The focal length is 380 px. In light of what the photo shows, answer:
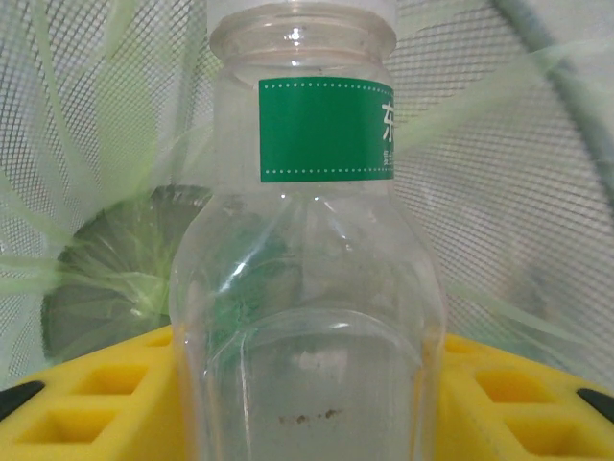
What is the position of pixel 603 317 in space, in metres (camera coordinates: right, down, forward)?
(0.098, 0.029, 0.122)

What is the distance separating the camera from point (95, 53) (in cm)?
14.9

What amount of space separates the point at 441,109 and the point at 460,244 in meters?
0.059

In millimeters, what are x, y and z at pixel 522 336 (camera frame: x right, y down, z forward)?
(83, 41, 143)

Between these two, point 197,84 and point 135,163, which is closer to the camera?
point 197,84

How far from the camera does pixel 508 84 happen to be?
12.9cm

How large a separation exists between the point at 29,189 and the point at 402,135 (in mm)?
193

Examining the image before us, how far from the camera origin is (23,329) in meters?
0.258

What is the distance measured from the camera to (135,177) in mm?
266

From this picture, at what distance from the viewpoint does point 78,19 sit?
133 mm

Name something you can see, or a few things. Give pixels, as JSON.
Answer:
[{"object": "green label", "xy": [321, 131]}]

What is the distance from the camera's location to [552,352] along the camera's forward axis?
0.433 feet

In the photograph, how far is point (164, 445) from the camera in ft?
0.229

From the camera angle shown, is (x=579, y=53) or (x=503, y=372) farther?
(x=579, y=53)

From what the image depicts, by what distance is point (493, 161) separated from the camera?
0.145 metres

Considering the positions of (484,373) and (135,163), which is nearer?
(484,373)

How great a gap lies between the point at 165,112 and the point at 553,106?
181 millimetres

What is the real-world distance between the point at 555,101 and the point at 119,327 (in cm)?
32.4
